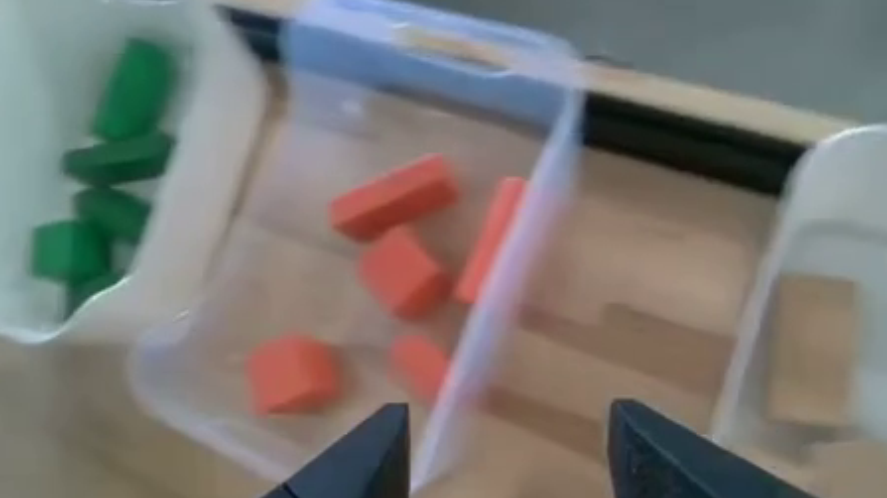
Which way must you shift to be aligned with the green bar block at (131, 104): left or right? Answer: Left.
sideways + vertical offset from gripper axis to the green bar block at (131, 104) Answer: Left by 207mm, up by 41mm.
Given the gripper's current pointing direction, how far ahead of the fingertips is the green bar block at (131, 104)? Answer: About 313mm.
